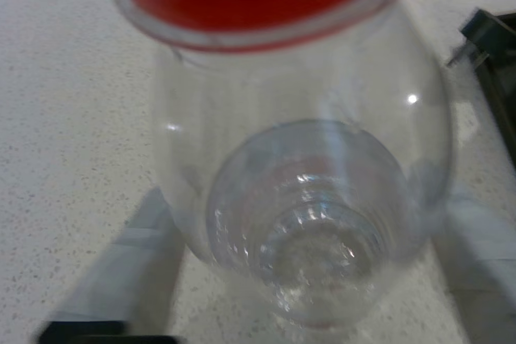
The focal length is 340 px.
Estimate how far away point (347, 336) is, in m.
0.189
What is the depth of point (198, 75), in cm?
29.3
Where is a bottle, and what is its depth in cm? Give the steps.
Position in the image: (301, 112)
Edge pixels: (156, 163), (450, 163)
Span in pixels = 450 − 156 = 294 px
Real span ≈ 21.2 cm
Depth = focal length × real span / span in pixels = 340 × 21.2 / 294 = 24.5 cm
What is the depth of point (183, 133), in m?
0.267
